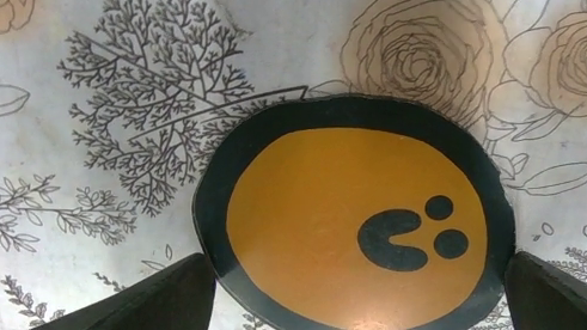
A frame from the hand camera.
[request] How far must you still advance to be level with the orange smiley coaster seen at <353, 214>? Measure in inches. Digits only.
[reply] 0.3
